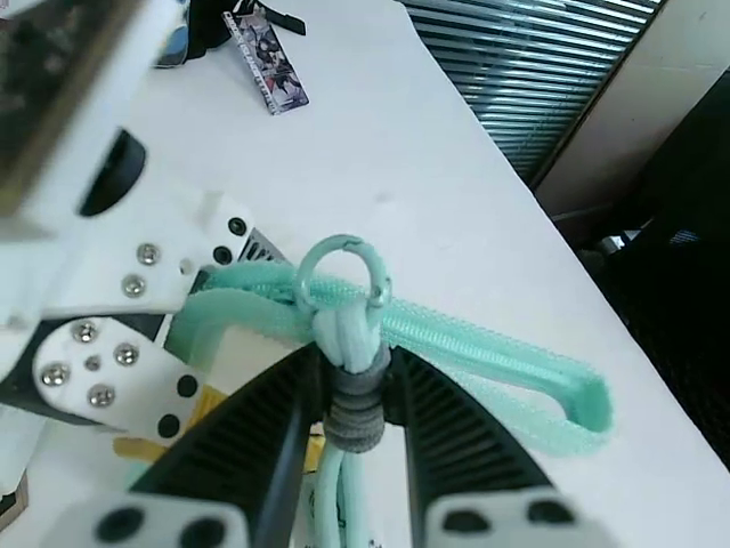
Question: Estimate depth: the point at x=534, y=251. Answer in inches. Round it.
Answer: Roughly 21in.

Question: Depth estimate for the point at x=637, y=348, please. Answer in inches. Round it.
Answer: It's about 21in away.

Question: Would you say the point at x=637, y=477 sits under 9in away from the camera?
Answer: no

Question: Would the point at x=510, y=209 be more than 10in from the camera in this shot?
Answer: yes

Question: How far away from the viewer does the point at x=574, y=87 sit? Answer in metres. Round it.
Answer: Roughly 1.11m from the viewpoint.

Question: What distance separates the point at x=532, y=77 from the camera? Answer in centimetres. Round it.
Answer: 103cm.

